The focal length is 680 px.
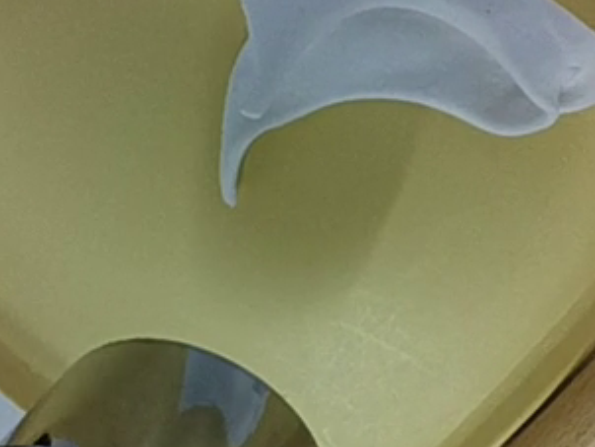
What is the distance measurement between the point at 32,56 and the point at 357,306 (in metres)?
0.123

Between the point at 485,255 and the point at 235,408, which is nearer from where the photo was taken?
the point at 235,408

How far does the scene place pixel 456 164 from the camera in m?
0.179

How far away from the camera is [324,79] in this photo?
17.5cm

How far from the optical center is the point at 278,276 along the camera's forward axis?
194 mm

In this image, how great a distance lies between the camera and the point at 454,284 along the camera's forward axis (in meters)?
0.186

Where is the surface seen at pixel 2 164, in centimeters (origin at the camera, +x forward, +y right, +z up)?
(20.1, -9.3, 1.9)

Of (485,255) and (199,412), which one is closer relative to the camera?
(199,412)

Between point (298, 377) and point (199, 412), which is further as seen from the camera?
point (298, 377)

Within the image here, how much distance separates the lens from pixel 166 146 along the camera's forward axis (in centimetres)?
19.1

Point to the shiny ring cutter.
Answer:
(148, 434)

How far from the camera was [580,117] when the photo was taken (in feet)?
0.561

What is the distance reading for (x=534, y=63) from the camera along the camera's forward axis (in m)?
0.152

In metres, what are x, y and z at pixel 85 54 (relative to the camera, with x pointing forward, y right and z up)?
(0.189, -0.062, 0.050)

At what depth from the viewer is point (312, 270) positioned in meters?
0.192

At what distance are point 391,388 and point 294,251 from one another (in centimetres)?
5.0

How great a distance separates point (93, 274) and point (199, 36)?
8.0cm

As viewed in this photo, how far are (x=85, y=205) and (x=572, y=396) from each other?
15.0cm
